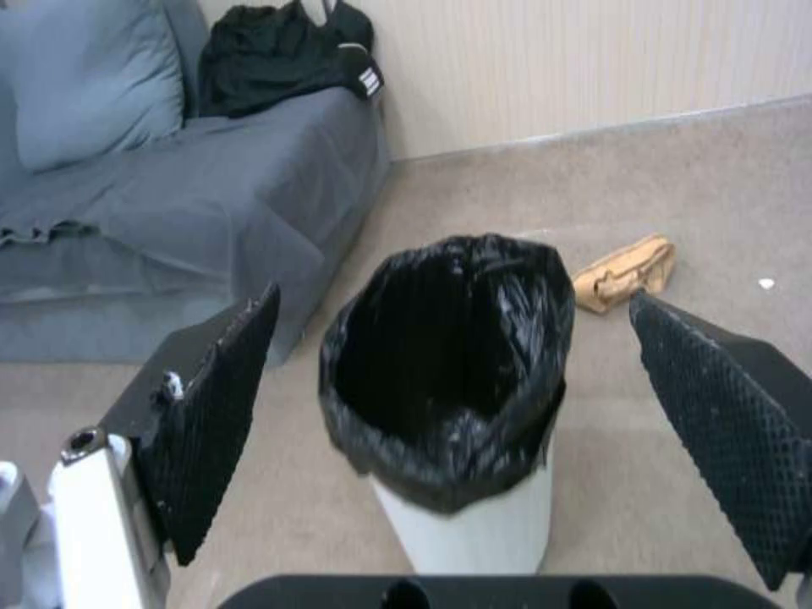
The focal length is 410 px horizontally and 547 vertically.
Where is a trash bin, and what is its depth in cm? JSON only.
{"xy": [458, 397], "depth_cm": 58.4}
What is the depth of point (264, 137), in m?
0.903
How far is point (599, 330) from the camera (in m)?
0.705
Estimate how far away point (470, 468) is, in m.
0.315
